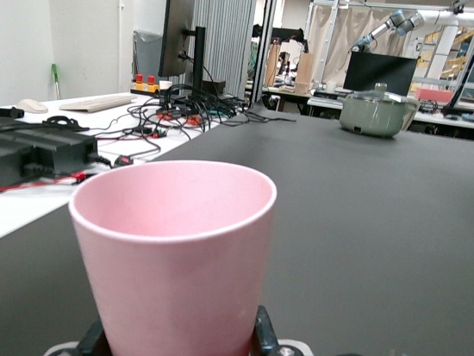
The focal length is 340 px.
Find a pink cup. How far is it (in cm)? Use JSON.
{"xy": [162, 284], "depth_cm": 9.1}
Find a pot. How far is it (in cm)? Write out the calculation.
Position in the image: (377, 112)
Opposite edges: (366, 133), (387, 92)
Size in pixels = √((387 - 366)² + (133 - 92)²) = 46 px
True size ≈ 17.6 cm
Distance = focal length × true size / size in pixels = 340 × 17.6 / 46 = 130.1 cm
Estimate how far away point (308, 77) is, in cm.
287.7
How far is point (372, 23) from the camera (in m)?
3.491
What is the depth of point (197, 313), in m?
0.097
